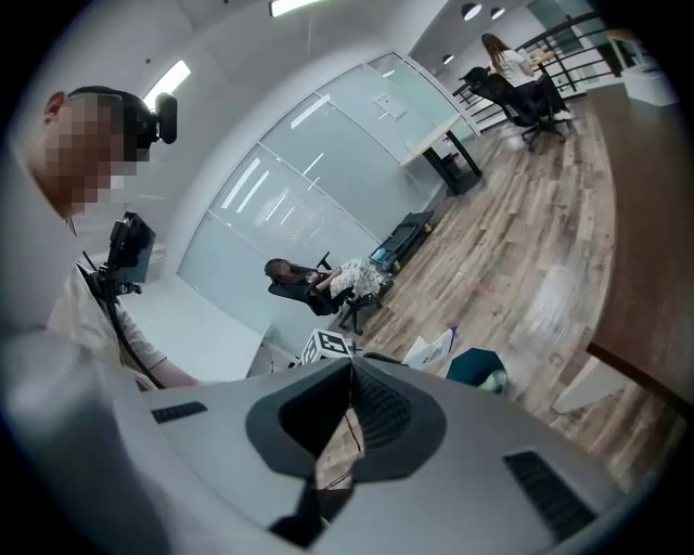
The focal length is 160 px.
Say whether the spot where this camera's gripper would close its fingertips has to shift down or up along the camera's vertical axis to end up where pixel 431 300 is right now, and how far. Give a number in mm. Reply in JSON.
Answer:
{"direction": "down", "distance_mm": 123}

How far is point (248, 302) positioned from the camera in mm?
2158

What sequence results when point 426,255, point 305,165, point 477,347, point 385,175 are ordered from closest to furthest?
point 477,347 < point 426,255 < point 305,165 < point 385,175

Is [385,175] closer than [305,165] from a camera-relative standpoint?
No

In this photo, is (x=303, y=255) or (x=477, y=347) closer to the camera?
(x=477, y=347)

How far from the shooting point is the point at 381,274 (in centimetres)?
185.6

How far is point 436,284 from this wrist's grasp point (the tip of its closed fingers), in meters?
1.387

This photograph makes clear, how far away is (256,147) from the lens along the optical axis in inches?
65.72

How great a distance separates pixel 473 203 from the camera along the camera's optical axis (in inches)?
56.99

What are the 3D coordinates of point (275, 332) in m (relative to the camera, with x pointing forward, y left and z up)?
(2.336, 1.162, -0.825)

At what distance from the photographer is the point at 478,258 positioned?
41.87 inches

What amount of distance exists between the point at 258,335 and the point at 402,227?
104.05 inches

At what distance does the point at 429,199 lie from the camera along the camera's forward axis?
2334 mm

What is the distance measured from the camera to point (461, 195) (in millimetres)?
1713

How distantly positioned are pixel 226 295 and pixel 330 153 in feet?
8.154

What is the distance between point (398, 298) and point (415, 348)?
52.67 inches

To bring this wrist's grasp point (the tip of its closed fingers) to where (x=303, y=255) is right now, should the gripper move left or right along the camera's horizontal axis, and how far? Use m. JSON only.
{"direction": "left", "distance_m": 0.648}

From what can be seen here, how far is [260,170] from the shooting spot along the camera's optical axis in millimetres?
1772

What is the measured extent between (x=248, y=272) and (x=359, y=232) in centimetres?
164.6

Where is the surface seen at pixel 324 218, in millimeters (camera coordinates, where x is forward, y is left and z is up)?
(2100, 355, 806)

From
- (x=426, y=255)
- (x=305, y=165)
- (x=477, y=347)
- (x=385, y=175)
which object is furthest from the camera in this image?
(x=385, y=175)

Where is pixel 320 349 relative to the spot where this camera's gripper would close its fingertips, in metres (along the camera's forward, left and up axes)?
(0.129, 0.040, -0.054)

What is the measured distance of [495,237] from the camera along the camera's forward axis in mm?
1016

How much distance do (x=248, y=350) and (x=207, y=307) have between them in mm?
928

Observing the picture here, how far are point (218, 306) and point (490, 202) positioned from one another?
12.005 ft

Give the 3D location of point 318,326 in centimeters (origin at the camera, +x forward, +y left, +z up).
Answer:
(246.1, 51.3, -74.5)

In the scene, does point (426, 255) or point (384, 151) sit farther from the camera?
point (384, 151)
